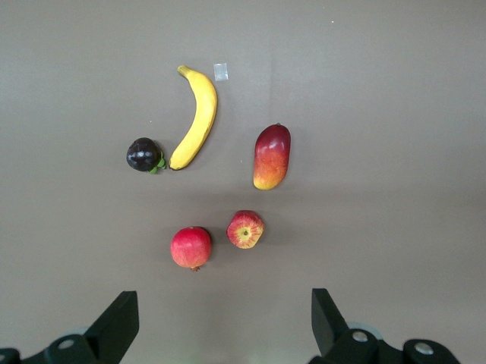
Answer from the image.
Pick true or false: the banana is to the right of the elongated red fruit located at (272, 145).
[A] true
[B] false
B
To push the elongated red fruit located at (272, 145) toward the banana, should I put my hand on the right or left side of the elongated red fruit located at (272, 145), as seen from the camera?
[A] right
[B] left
A
